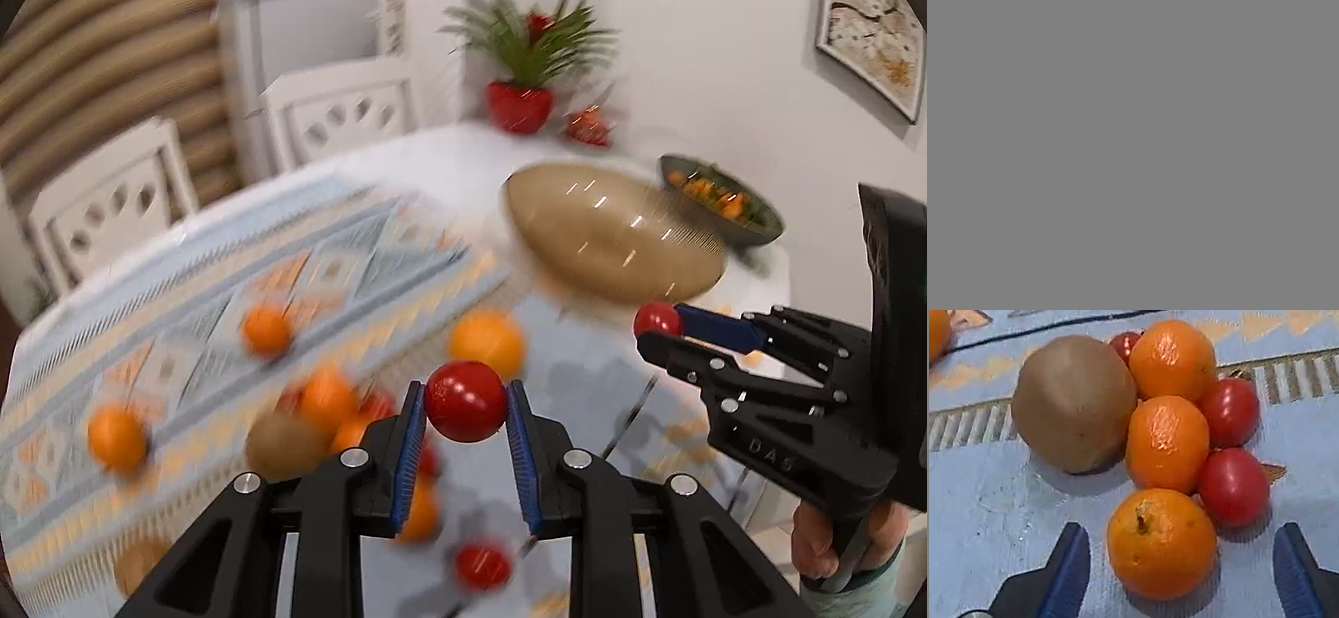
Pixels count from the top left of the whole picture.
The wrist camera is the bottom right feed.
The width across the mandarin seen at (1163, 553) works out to 40mm.
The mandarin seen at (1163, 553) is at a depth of 156mm.
